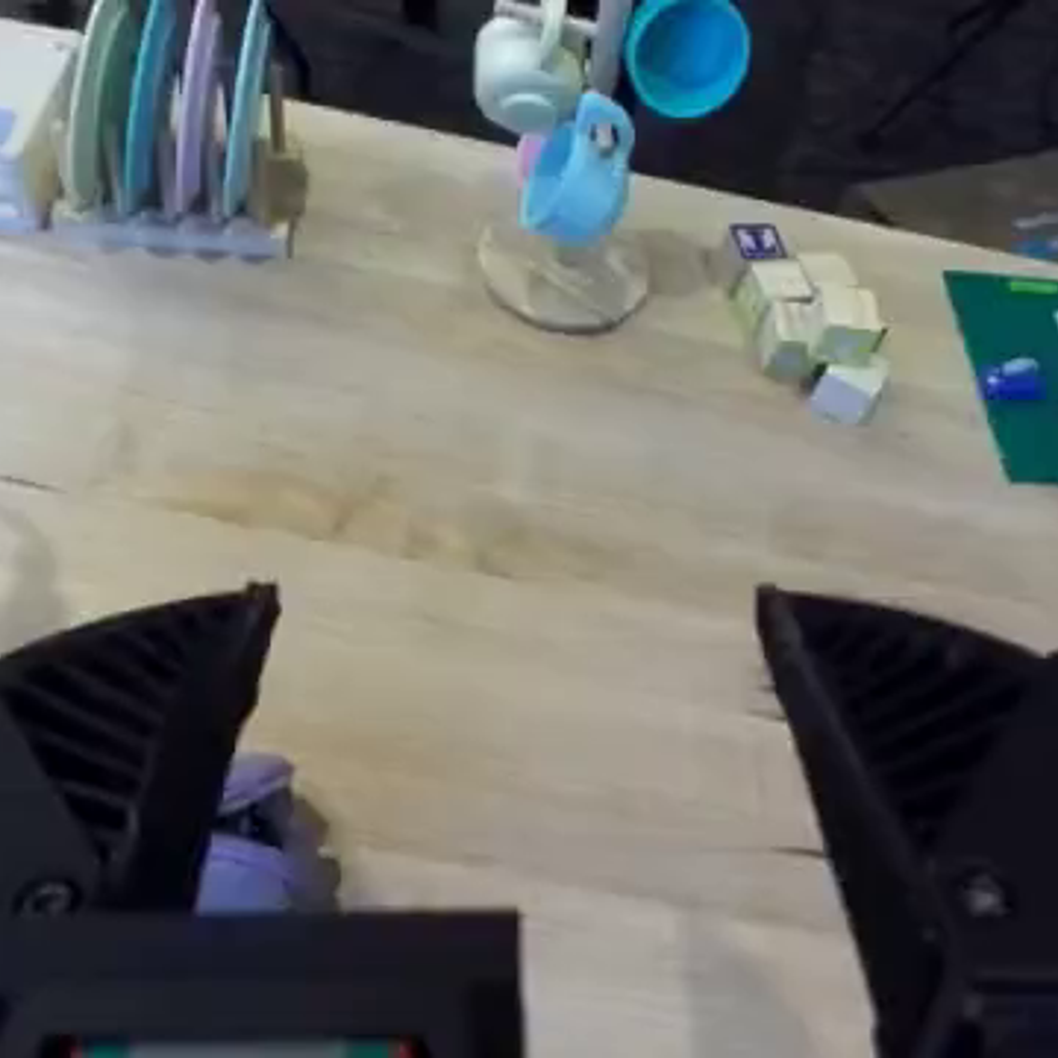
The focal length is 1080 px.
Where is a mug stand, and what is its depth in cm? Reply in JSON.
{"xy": [574, 289], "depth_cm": 61.5}
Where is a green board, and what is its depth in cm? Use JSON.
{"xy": [1006, 307], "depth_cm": 66.5}
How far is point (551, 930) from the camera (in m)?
0.432
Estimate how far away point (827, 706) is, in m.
0.145
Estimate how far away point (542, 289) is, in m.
0.613
